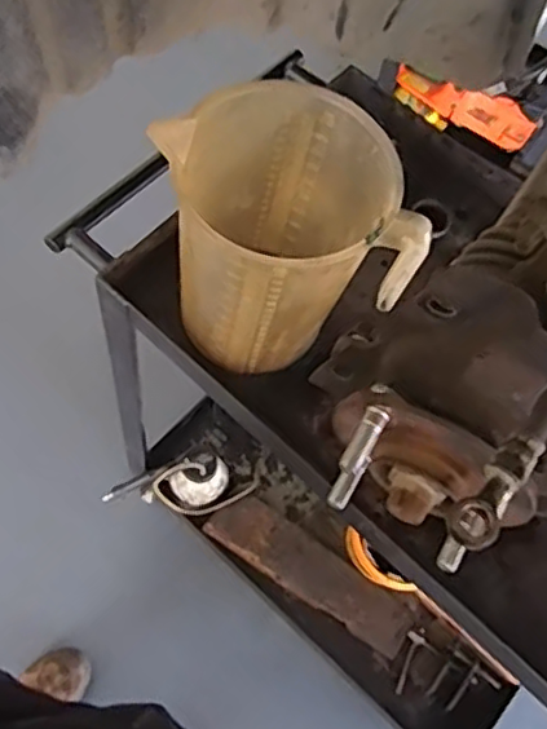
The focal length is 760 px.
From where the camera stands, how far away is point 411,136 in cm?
99.7

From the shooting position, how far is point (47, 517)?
1675mm

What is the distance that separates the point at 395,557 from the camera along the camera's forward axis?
76.1cm

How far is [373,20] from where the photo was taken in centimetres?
54.9

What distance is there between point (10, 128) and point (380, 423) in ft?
0.98

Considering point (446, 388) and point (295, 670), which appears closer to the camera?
point (446, 388)

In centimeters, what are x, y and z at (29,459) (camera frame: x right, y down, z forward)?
(-55.7, 21.5, 172.5)

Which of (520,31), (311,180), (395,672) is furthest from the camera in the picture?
(395,672)

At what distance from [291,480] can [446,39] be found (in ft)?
3.77

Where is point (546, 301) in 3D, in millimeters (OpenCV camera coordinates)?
(133, -31, 378)

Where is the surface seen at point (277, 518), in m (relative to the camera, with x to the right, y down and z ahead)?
(0.006, 0.301, 1.512)

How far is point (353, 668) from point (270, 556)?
261mm

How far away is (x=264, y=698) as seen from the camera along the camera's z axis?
1.53 meters

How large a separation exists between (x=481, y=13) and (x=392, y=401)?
0.936ft

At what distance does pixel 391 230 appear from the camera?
0.66 metres

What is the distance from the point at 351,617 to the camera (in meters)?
1.46

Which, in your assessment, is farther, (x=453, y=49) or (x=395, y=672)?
(x=395, y=672)

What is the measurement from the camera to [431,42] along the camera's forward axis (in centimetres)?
54.7

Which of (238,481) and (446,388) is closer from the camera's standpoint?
(446,388)

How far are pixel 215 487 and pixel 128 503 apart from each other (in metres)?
0.27

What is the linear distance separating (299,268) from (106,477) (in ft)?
3.92

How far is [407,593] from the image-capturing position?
4.730 ft

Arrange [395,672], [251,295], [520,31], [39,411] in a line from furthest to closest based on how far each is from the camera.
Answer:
[39,411] > [395,672] > [251,295] > [520,31]
